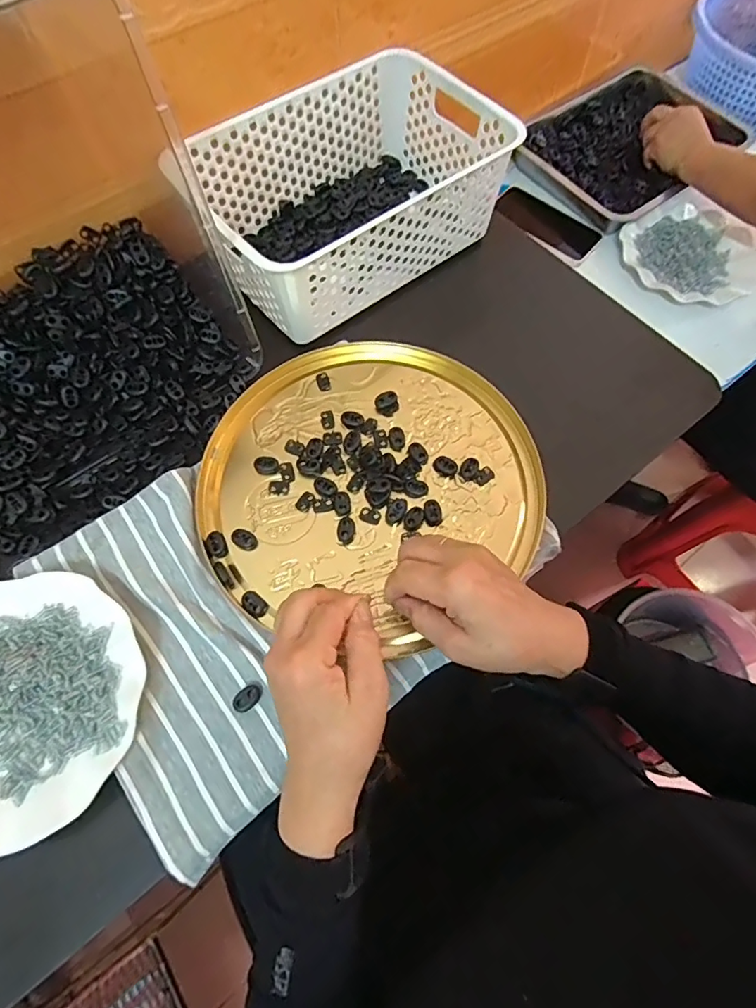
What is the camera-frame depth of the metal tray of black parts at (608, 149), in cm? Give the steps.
Edge pixels: (514, 160), (748, 135)
Physical size across the view ~ 35.0 cm
Size in the image = sqrt((748 - 514)**2 + (160 - 135)**2) = 235 px
Focal length ~ 510 px
Depth = focal length * physical size / size in the image = 510 * 35.0 / 235 = 76.0 cm
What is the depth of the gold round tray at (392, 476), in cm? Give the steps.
Edge pixels: (195, 500), (547, 500)
Physical size across the view ~ 31.4 cm
Size in the image = 547 - 195 = 352 px
Depth = focal length * physical size / size in the image = 510 * 31.4 / 352 = 45.5 cm
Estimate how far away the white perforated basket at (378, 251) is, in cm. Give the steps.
Edge pixels: (228, 270), (522, 122)
Physical size across the view ~ 34.4 cm
Size in the image = sqrt((522 - 228)**2 + (270 - 122)**2) = 329 px
Depth = focal length * physical size / size in the image = 510 * 34.4 / 329 = 53.3 cm
